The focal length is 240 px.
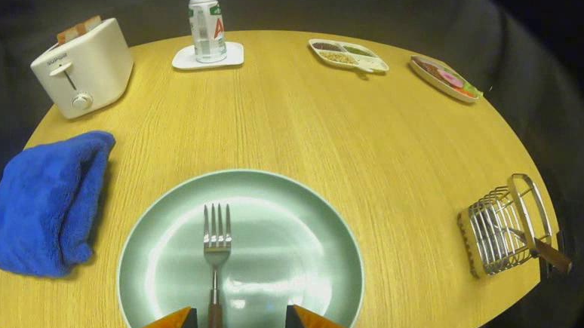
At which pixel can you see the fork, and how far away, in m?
(216, 289), 0.157 m

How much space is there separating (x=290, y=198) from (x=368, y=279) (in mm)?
111

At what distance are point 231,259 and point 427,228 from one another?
21.0cm

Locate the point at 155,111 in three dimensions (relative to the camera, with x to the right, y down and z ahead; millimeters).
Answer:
(-187, -96, 301)

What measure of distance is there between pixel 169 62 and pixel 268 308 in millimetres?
502

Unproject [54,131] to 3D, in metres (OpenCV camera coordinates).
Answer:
(-0.376, -0.093, 0.253)

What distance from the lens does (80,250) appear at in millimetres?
136

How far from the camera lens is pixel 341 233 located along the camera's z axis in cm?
19.3

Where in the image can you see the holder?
(499,228)

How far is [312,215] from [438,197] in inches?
6.99

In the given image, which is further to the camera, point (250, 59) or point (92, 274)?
point (250, 59)

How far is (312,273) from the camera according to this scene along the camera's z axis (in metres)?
0.180

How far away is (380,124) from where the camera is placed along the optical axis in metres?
0.343

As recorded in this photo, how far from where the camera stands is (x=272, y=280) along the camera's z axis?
173 mm

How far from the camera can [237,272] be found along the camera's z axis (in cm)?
17.4

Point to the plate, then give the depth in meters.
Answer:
(299, 236), 0.201 meters

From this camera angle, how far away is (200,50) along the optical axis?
373 mm

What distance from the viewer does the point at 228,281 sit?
0.168 meters

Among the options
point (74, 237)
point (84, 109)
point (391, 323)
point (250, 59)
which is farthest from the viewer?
point (250, 59)

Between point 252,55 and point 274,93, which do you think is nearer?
point 274,93
